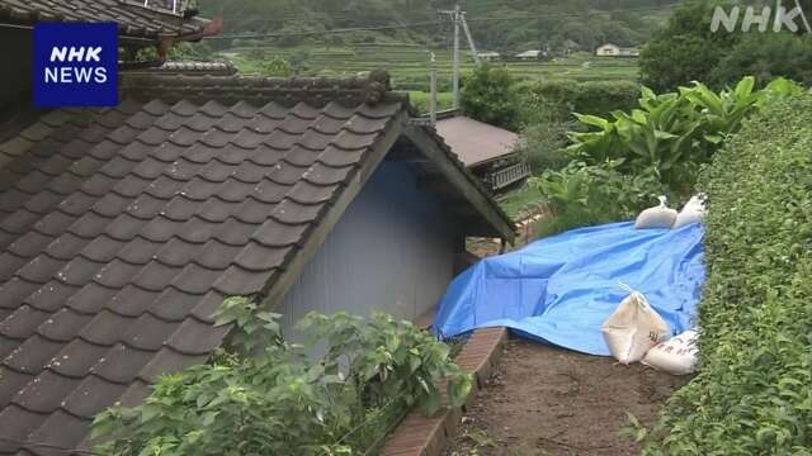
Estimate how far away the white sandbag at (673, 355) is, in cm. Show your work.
Endpoints: (641, 359), (698, 359)
Actual size ≈ 35.0 cm
Size in the image = 698 - 641 = 57 px
Focal length ≈ 820 px
Depth = focal length * actual size / size in the image = 820 * 35.0 / 57 = 503.5 cm
